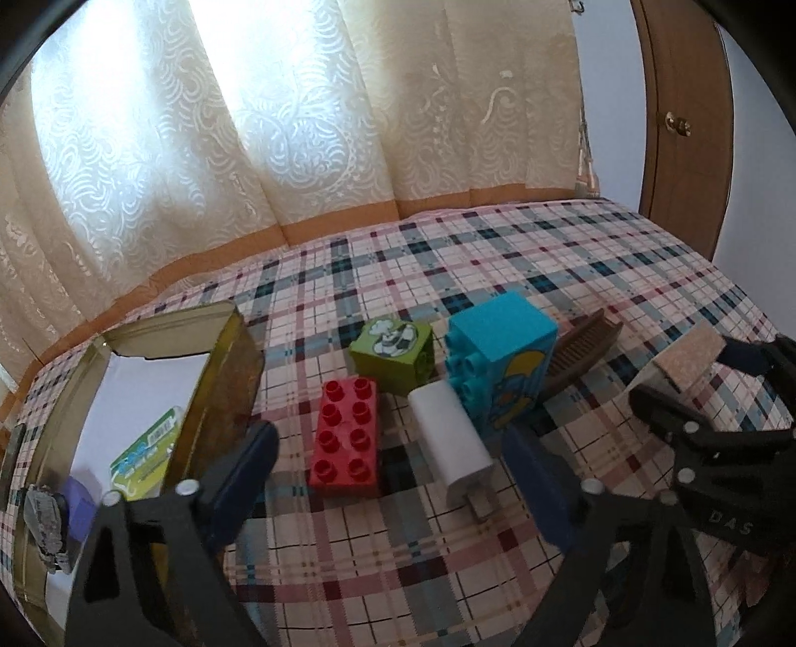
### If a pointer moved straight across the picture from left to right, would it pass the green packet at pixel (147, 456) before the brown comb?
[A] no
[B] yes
B

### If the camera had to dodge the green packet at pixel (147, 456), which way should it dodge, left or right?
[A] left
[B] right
B

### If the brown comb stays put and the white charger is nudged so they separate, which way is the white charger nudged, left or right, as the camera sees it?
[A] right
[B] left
B

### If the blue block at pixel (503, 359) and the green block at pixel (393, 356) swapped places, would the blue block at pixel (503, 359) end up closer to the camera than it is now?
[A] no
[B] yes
A

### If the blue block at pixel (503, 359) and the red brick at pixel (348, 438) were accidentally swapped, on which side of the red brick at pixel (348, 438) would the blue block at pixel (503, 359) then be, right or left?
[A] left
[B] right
A

